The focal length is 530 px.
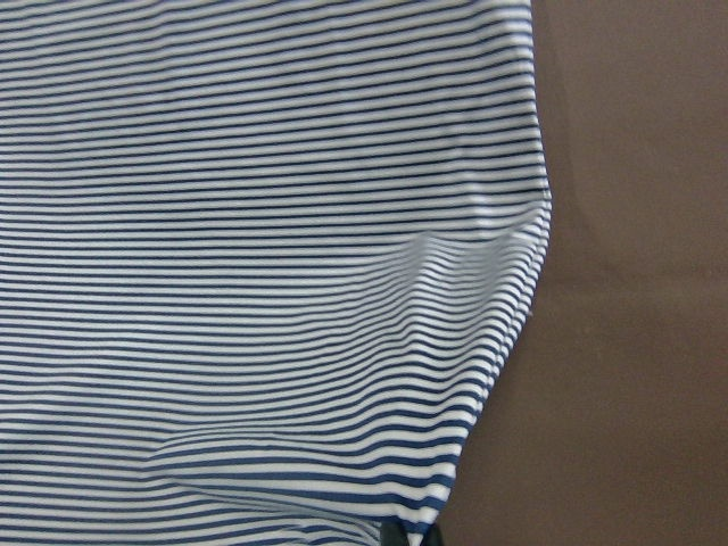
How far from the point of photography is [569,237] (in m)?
0.28

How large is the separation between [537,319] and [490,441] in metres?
0.07

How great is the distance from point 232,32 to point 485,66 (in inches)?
6.31

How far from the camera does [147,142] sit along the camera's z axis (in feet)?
1.14

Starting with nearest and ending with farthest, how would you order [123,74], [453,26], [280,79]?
[453,26]
[280,79]
[123,74]

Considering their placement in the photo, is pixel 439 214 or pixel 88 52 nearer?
pixel 439 214

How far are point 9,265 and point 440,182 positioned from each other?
303 mm

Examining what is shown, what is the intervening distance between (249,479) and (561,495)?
0.17m

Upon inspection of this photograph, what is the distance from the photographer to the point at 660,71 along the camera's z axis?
25.3 centimetres

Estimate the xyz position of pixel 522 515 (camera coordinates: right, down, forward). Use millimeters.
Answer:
(86, 133, 286)

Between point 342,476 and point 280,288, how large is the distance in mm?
153

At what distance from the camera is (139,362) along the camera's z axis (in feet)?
1.04

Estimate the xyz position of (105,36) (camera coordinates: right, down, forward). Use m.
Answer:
(-0.174, -0.157, 0.350)

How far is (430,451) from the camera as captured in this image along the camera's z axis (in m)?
0.18

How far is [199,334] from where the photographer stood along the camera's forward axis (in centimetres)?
31.9

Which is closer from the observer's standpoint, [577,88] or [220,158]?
[577,88]

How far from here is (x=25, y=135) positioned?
0.37 m

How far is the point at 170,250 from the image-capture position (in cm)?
34.9

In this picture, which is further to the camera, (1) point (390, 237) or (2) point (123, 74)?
(2) point (123, 74)

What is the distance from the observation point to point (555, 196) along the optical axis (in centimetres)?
27.9

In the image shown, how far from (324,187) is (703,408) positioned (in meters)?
0.23

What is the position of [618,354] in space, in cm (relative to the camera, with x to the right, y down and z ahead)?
(13.1, 4.3, 27.3)

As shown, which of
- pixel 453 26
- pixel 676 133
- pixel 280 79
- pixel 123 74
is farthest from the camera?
pixel 123 74
